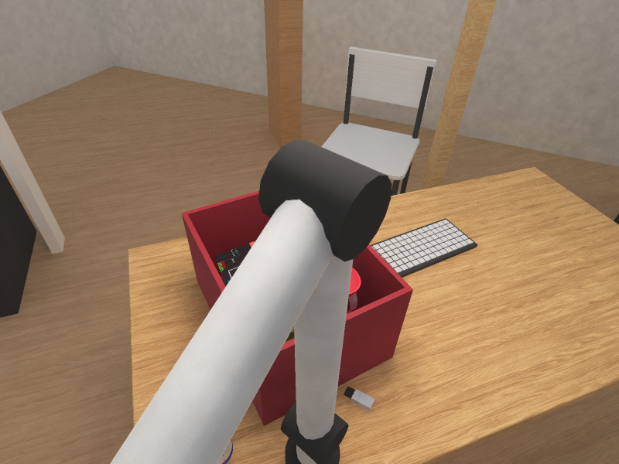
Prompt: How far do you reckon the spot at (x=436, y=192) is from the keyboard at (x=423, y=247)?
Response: 308 millimeters

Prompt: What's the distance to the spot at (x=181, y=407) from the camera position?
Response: 226 millimeters

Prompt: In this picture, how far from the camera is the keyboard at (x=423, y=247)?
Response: 1089 millimeters

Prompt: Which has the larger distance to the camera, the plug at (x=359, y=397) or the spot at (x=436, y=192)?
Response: The spot at (x=436, y=192)

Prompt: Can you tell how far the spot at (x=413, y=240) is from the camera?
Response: 1107 millimeters

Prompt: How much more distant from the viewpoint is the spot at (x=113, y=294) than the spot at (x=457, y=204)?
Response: 550 millimeters

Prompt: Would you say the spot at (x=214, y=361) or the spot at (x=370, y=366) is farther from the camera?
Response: The spot at (x=370, y=366)

